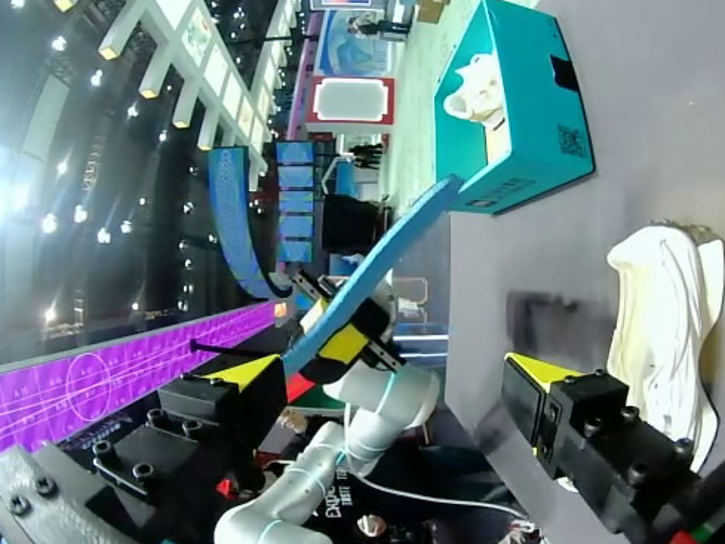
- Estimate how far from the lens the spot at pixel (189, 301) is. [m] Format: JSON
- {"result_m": 7.44}
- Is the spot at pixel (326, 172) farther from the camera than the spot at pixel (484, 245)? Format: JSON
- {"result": true}
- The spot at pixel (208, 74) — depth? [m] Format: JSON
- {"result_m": 6.14}
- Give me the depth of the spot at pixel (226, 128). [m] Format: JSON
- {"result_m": 7.46}
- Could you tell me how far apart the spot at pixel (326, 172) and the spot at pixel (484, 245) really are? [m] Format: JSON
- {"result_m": 7.55}
